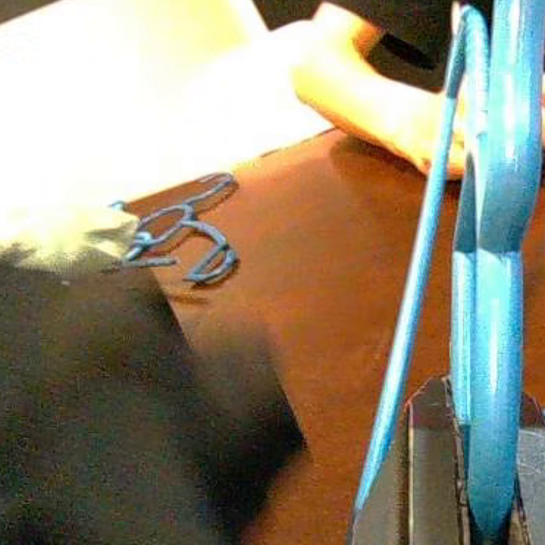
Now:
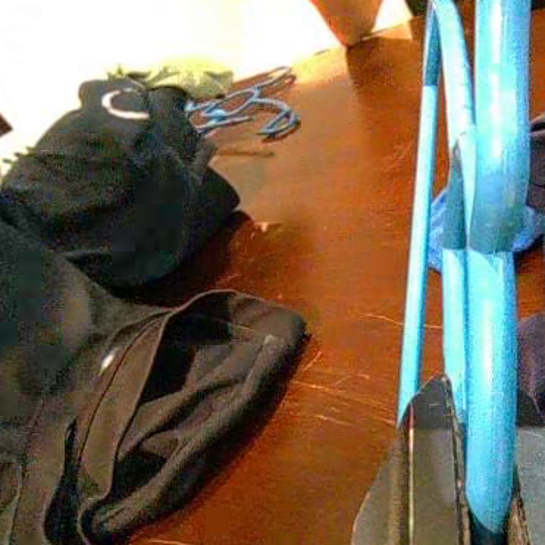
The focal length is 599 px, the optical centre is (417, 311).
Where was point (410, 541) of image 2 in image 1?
on the gripper
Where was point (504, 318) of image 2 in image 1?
moved
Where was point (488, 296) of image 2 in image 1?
moved
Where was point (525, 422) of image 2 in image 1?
on the gripper
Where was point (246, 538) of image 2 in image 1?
out of view
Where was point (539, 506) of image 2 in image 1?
on the gripper
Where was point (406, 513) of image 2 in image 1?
on the gripper
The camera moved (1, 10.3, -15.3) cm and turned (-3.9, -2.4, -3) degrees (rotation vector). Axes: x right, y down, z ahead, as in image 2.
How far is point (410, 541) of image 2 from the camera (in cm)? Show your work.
In image 1: it moves with the camera, so can't triangulate
Depth by eye: about 6.8 cm
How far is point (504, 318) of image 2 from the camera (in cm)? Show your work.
In image 1: it moved, so can't triangulate
Depth by eye: about 7.7 cm
